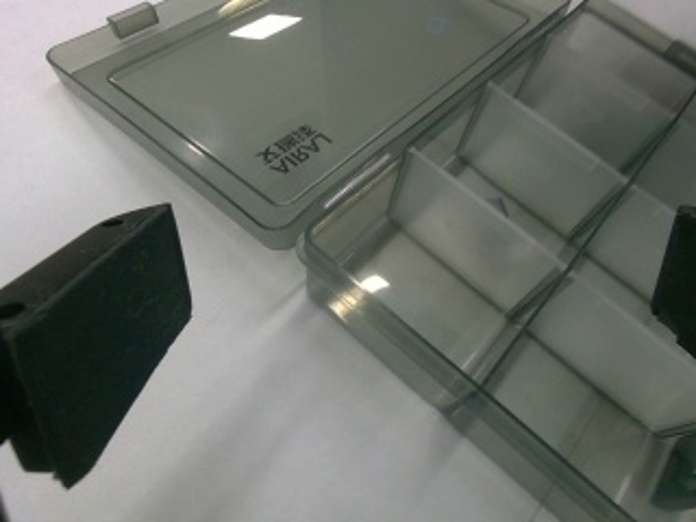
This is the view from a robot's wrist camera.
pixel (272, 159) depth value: 18 centimeters
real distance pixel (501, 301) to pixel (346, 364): 6 centimeters
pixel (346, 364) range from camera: 16 centimeters
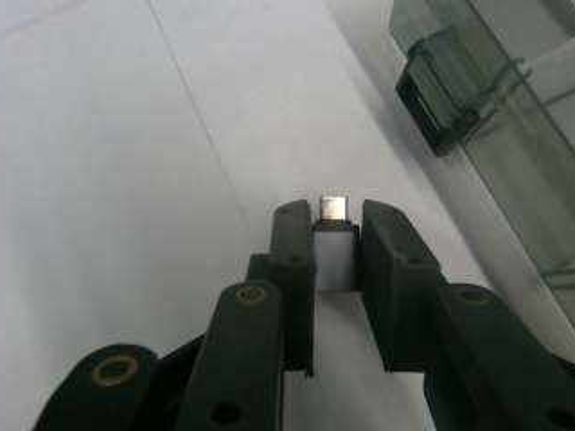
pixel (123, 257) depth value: 13 centimeters
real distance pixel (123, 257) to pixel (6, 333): 4 centimeters
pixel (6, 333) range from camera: 13 centimeters
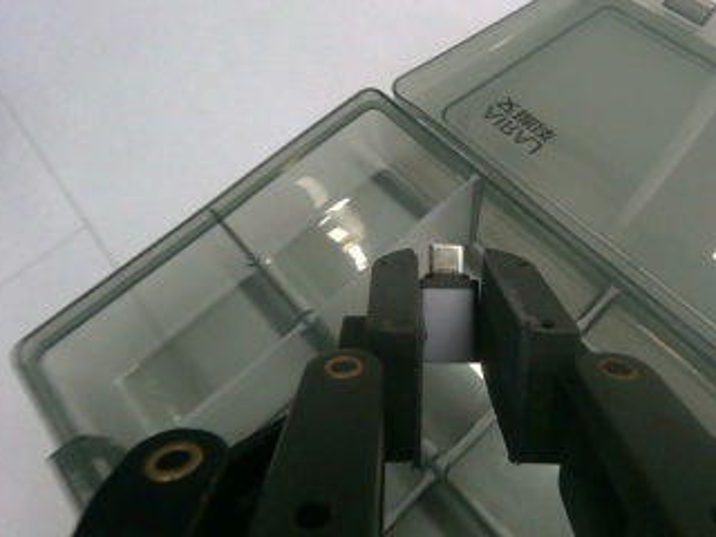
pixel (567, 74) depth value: 20 centimeters
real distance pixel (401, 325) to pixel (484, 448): 9 centimeters
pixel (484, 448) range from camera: 14 centimeters
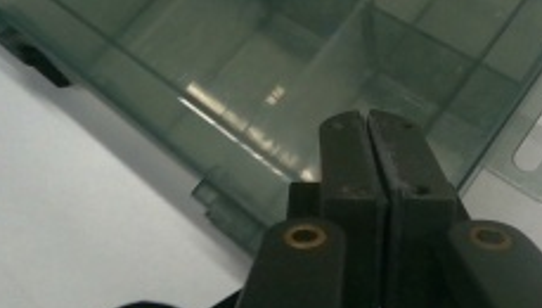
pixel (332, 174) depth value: 8 centimeters
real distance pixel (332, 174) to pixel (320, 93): 7 centimeters
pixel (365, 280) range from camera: 8 centimeters
